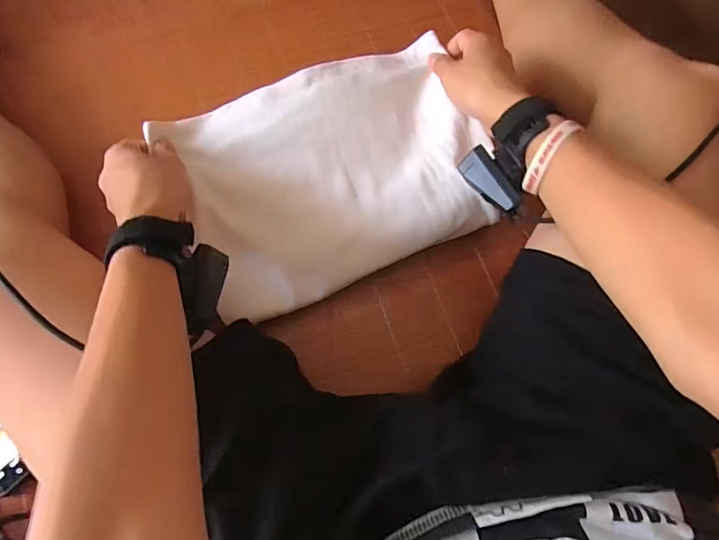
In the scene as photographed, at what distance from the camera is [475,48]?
1.482 feet

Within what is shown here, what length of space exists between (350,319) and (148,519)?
295 mm

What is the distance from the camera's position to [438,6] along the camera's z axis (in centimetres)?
68.5

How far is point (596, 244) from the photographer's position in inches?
12.70

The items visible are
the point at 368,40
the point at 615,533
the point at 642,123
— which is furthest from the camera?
the point at 368,40

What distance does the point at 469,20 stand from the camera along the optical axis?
669 millimetres

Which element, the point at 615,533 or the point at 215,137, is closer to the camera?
the point at 615,533

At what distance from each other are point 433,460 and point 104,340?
8.39 inches

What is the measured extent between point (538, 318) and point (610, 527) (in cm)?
15.4

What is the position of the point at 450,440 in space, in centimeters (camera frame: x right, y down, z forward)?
(6.1, 11.4, 31.6)

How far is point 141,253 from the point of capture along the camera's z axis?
328 mm

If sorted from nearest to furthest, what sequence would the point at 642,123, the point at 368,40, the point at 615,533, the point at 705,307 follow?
the point at 705,307 < the point at 615,533 < the point at 642,123 < the point at 368,40

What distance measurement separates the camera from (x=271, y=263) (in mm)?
462

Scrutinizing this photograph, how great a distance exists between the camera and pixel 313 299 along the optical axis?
483 millimetres

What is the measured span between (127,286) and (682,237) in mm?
338

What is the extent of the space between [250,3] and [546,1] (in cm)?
41.1

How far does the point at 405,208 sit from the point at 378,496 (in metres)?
0.28

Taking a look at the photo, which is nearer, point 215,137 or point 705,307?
point 705,307

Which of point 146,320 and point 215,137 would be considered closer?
point 146,320

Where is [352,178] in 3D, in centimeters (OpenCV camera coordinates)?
(-0.7, -9.5, 48.8)

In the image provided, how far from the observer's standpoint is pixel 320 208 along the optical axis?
1.583 feet

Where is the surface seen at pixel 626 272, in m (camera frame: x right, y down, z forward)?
(0.170, 0.001, 0.301)

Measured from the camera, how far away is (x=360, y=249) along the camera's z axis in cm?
48.6
